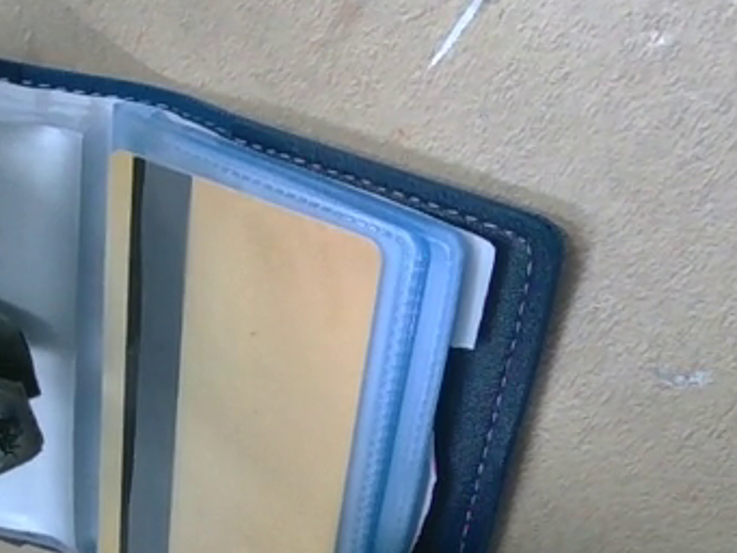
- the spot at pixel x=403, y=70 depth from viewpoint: 13.9 centimetres
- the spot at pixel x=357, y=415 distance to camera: 14.5 centimetres
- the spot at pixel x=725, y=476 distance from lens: 12.4 centimetres
